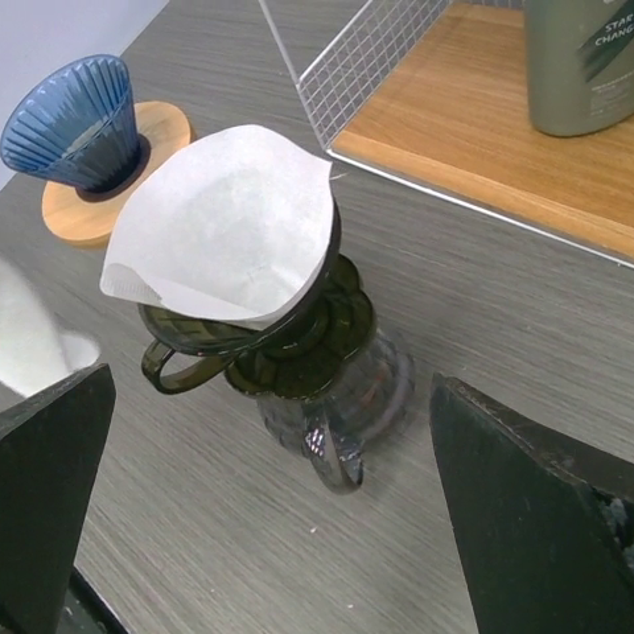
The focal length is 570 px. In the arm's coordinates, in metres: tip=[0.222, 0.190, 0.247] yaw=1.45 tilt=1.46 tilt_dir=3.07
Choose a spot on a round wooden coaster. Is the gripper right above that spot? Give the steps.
Round wooden coaster: pixel (79, 218)
Going straight down, the gripper lands at: (434, 549)
Gap right in the picture ≈ -0.175 m
Gap up in the picture ≈ 0.188 m
Picture right, in the arm's axes = (cos(yaw), sin(yaw)) = (cos(1.45), sin(1.45)) = (0.121, 0.993)
Picture up, in the arm's axes = (-sin(yaw), cos(yaw)) = (-0.993, 0.121)
Move = gap right · picture right + gap up · picture up = -0.175 · (0.121, 0.993) + 0.188 · (-0.993, 0.121) = (-0.208, -0.151) m
Goal = tip + move = (0.222, 0.190) + (-0.208, -0.151) = (0.014, 0.039) m
Distance to move = √((-0.208)² + (-0.151)²) = 0.257 m
Lined up (within 0.02 m)? 0.257 ≥ 0.02, so no
